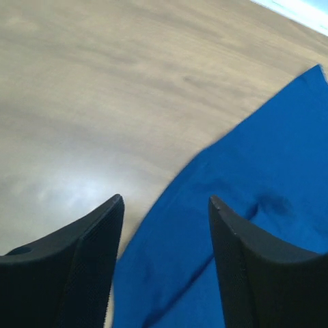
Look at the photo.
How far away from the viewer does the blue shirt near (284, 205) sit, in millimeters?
296
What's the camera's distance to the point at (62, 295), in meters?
0.073
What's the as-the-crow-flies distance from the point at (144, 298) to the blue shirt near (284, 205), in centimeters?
18.0
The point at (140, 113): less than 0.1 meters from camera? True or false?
False.
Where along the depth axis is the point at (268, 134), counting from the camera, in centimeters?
30.9
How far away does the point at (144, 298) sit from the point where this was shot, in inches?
9.9
